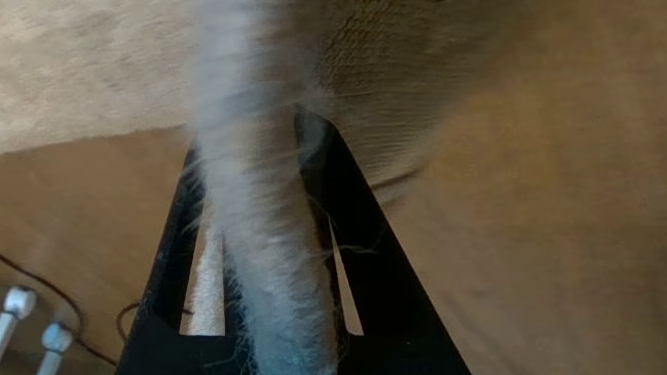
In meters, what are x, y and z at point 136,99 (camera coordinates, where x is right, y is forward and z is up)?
(-0.143, 0.466, 0.064)

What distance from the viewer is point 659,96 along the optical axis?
0.392 m

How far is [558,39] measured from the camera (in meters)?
0.370

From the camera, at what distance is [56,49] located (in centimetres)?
43.4

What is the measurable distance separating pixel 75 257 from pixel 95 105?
0.370 m

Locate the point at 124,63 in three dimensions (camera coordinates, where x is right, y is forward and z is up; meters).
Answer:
(-0.141, 0.432, 0.084)

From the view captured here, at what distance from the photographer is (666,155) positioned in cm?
43.1

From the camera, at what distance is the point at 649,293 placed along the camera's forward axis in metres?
0.573

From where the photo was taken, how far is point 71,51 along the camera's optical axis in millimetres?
432

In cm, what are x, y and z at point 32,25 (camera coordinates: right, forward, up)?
(-20.2, 41.8, 10.9)

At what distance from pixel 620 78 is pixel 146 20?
266 millimetres

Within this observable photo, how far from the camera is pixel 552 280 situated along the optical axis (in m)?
0.593

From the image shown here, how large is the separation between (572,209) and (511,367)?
12.70 inches

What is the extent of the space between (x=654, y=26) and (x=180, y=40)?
253 millimetres

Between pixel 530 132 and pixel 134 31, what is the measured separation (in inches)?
9.96

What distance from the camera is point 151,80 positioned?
445 millimetres

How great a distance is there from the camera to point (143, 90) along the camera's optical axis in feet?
1.494
